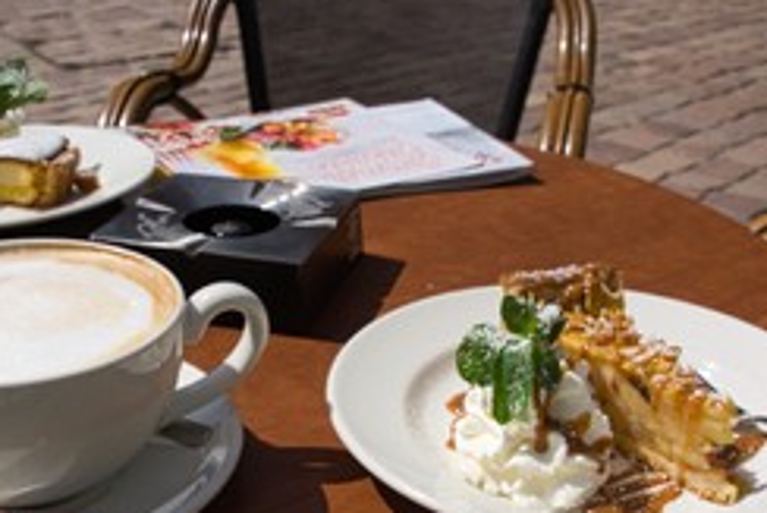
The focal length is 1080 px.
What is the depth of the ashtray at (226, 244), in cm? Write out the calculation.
Endpoints: (139, 196), (340, 281)
True span ~ 12.9 cm
Span in pixels = sqrt((340 - 139)**2 + (281 - 196)**2) = 218 px
Distance = focal length * true span / span in pixels = 1080 * 12.9 / 218 = 63.9 cm
